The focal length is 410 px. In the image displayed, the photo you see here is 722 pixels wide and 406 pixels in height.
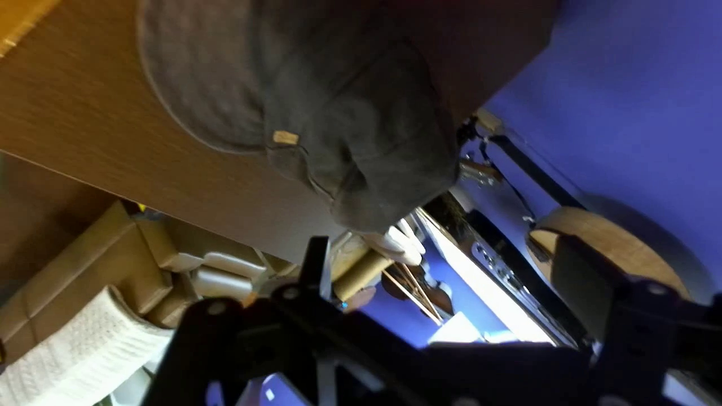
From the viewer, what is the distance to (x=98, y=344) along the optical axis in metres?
1.63

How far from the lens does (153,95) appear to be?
0.21 metres

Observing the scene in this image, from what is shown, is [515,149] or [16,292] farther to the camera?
[16,292]

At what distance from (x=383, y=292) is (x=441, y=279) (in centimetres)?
78.5

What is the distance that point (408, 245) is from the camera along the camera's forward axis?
3.36 m

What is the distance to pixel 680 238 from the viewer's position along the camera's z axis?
604mm

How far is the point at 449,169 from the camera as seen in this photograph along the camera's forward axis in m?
0.24

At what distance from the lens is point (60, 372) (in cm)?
166.2

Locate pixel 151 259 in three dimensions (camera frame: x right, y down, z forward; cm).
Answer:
(-88.3, 22.5, 172.4)

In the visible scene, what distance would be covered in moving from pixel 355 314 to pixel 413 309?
14.926ft

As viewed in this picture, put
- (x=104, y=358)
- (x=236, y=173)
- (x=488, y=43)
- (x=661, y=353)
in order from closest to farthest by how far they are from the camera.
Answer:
(x=661, y=353), (x=236, y=173), (x=488, y=43), (x=104, y=358)

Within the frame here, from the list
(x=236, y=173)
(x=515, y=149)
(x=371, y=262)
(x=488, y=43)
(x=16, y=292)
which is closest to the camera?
(x=236, y=173)

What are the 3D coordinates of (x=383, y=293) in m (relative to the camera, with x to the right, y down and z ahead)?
(0.222, 0.986, 4.611)

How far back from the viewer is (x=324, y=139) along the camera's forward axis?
223mm

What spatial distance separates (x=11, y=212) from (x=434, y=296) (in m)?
3.43

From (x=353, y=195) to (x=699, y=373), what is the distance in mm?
177

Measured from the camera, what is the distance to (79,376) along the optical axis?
1667 millimetres

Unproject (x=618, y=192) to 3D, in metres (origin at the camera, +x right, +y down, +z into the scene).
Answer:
(0.403, -0.021, 0.655)

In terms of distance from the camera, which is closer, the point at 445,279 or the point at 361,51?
the point at 361,51

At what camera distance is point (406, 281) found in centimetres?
426.7

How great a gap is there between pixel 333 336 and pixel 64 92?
179 mm

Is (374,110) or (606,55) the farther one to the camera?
(606,55)

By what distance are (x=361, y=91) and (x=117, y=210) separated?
2.03m
